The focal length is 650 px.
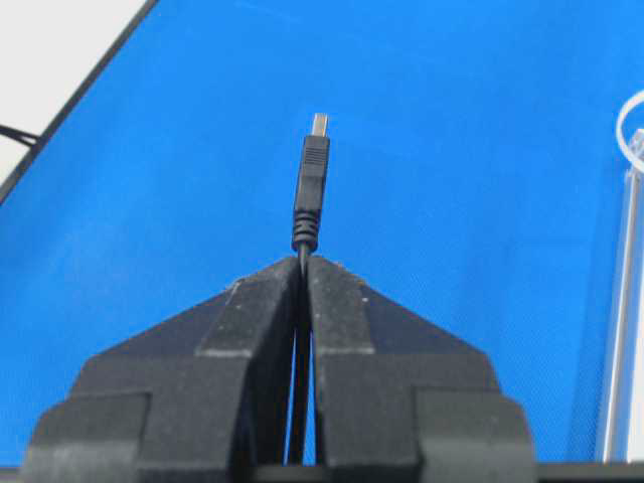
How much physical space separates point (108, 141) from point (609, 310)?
23.5 cm

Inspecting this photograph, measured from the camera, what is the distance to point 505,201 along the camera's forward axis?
0.296 metres

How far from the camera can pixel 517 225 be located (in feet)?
0.947

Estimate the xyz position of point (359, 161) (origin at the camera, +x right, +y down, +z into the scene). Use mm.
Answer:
(20, -42, 307)

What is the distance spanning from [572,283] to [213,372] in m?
0.230

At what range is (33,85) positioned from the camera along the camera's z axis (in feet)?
1.096

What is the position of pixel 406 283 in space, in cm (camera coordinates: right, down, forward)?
(3.7, 1.4, 27.2)

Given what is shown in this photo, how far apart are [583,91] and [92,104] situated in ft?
0.813

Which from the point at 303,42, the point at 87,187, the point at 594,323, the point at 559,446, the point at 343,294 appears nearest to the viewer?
the point at 343,294

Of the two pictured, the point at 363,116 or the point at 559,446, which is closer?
the point at 559,446

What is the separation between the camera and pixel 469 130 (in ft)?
1.045

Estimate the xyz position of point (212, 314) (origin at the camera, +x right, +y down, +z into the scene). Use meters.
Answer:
(-0.016, 0.010, 0.101)

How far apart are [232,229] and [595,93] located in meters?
0.199

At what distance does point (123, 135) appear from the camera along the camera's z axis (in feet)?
1.025

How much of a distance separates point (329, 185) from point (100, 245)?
104mm

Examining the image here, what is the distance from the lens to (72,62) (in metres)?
0.343

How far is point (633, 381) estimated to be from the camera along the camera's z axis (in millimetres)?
236

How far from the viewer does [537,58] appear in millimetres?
347

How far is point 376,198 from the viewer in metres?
0.295

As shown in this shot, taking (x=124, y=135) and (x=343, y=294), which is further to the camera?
(x=124, y=135)

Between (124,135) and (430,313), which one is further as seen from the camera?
(124,135)

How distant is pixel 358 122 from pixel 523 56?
102 mm

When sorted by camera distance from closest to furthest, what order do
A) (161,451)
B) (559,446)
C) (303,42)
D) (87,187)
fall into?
(161,451), (559,446), (87,187), (303,42)
